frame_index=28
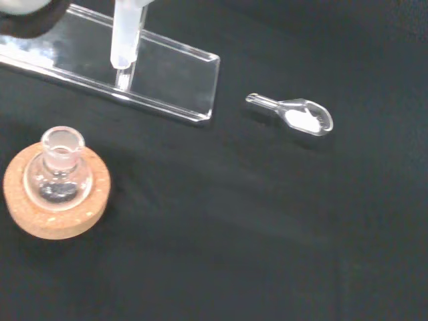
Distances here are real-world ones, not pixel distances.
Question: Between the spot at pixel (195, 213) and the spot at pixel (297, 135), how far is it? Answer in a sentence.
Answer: The distance separating the spot at pixel (297, 135) and the spot at pixel (195, 213) is roughly 6.6 inches.

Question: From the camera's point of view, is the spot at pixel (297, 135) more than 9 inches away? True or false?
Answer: true

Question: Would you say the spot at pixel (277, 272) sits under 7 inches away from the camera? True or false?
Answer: false

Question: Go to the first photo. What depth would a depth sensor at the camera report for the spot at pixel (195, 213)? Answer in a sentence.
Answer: The spot at pixel (195, 213) lies at roughly 15.2 inches from the camera.

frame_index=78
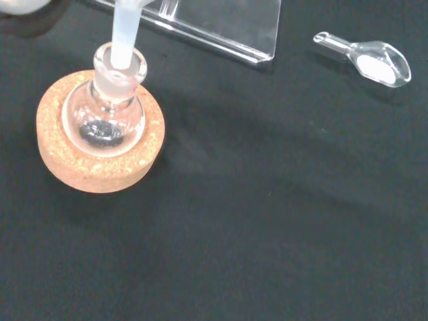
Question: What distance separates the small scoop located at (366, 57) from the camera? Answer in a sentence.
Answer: The range from the camera to the small scoop located at (366, 57) is 15.9 inches.

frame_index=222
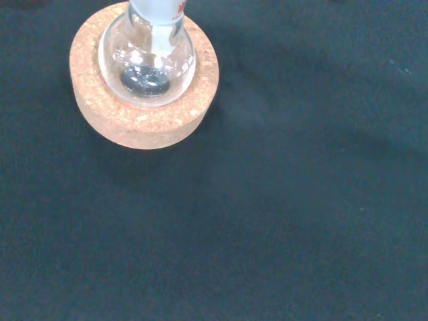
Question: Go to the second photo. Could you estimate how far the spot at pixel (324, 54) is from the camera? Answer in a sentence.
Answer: The z-distance from the camera to the spot at pixel (324, 54) is 15.7 inches.

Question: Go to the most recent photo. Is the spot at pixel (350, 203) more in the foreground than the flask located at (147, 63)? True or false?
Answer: false

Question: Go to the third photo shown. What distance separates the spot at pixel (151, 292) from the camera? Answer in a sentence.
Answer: Along the camera's viewing axis, the spot at pixel (151, 292) is 8.3 inches out.

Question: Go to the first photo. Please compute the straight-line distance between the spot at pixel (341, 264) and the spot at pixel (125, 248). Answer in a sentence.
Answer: The Euclidean distance from the spot at pixel (341, 264) to the spot at pixel (125, 248) measures 8.5 inches.

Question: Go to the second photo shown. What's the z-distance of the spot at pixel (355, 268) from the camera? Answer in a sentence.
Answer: The spot at pixel (355, 268) lies at roughly 12.4 inches from the camera.

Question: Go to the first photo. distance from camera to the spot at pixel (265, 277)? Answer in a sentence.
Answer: Along the camera's viewing axis, the spot at pixel (265, 277) is 14.9 inches out.

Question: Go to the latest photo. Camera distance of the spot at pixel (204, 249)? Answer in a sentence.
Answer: The z-distance from the camera to the spot at pixel (204, 249) is 8.8 inches.

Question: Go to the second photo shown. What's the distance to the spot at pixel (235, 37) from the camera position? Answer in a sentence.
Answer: Measured from the camera, the spot at pixel (235, 37) is 14.4 inches away.

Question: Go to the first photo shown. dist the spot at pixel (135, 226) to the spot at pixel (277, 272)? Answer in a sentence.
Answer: The spot at pixel (135, 226) and the spot at pixel (277, 272) sit about 5.5 inches from each other.

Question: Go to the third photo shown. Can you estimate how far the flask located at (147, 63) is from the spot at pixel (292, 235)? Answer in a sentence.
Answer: The estimated distance from the flask located at (147, 63) to the spot at pixel (292, 235) is 4.9 inches.

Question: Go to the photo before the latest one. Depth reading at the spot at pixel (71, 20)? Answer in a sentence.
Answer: The camera is separated from the spot at pixel (71, 20) by 12.4 inches.

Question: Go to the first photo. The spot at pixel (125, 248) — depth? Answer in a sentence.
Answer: The z-distance from the camera to the spot at pixel (125, 248) is 13.7 inches.

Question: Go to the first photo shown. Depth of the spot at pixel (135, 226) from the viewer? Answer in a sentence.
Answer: Judging by eye, the spot at pixel (135, 226) is 14.2 inches from the camera.

